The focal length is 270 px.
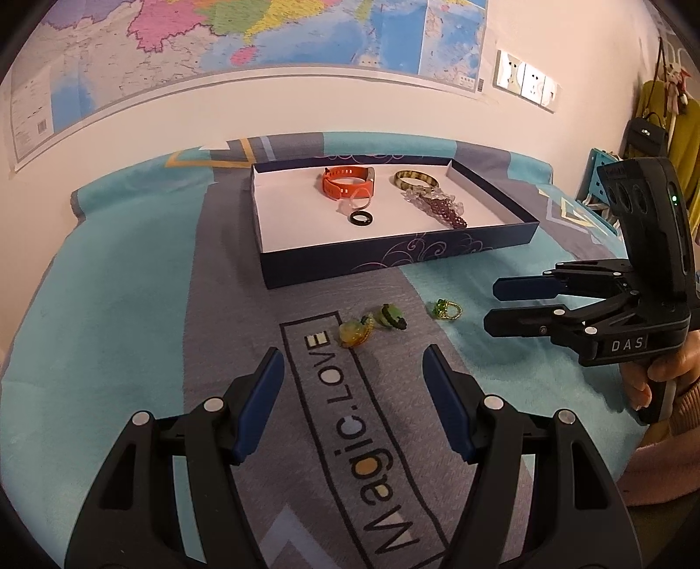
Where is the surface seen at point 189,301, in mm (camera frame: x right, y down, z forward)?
(-119, 14, 170)

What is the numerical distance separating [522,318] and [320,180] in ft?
0.900

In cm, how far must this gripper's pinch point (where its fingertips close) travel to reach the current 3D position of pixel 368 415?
3.6

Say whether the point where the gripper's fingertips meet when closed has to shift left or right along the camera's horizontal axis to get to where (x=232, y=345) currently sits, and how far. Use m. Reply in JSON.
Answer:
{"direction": "left", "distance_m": 0.073}

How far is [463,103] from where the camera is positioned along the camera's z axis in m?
0.394

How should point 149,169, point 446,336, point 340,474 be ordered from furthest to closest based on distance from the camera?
point 149,169 > point 446,336 > point 340,474

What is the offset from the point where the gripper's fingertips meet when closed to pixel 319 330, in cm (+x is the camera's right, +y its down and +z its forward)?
(-2.1, -0.5, 3.6)

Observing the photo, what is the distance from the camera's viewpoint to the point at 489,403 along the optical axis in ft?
0.235

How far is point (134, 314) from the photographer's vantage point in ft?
0.499

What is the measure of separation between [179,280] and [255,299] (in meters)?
0.072

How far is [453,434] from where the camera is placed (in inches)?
2.89

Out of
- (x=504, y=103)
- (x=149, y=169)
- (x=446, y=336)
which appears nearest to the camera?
(x=446, y=336)

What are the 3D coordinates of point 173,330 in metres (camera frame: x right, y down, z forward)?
(-0.120, 0.033, 0.150)

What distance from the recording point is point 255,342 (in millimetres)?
153

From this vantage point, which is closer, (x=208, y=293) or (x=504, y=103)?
(x=208, y=293)

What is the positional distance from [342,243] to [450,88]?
415 millimetres

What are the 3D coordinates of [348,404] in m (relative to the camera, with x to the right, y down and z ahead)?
(-0.002, 0.064, 0.132)

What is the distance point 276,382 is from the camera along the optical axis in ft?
0.350

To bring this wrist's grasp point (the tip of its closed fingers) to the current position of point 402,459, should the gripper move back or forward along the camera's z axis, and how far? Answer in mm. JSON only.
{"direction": "back", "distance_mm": 20}

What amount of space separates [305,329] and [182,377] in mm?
84

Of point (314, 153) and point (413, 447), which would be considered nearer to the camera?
point (413, 447)

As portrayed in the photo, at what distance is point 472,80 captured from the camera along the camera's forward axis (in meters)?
0.362

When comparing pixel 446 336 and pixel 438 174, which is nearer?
pixel 446 336

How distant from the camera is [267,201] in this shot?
0.890 feet

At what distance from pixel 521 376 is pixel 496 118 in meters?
0.529

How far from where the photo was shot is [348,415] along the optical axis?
0.126 metres

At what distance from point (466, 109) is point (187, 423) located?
57.1 cm
